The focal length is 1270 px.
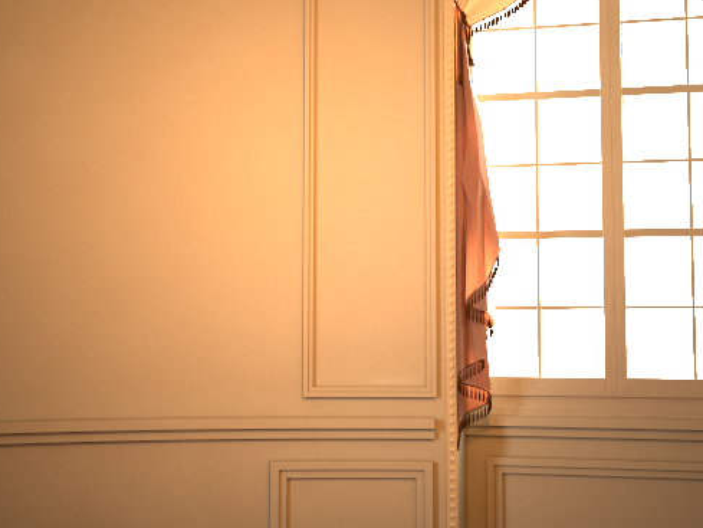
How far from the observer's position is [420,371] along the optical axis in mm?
5450

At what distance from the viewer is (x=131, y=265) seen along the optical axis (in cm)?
528

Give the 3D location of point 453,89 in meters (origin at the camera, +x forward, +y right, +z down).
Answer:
(5.51, 0.44, -0.75)

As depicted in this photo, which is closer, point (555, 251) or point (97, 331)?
point (97, 331)

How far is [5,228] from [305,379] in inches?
54.6

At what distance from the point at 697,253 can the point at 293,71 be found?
190 centimetres

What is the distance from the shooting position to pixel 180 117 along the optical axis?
538 cm

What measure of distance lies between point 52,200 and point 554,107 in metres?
2.22

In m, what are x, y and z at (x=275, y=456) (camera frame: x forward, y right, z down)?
(5.39, -0.32, 0.81)

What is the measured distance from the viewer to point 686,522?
543 centimetres

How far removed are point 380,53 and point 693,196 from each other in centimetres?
148

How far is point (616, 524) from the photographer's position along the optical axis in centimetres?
549

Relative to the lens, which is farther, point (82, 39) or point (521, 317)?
point (521, 317)

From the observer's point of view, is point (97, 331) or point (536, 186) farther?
point (536, 186)

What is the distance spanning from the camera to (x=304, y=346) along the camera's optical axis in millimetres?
5411

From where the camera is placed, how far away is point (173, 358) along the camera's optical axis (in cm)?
532

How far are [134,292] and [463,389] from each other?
56.5 inches

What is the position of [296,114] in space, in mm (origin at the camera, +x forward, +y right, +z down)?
(5484, -236, -647)

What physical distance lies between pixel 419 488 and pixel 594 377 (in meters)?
0.89

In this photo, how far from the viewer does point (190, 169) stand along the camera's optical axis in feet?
17.7

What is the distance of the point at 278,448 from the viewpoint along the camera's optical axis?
212 inches
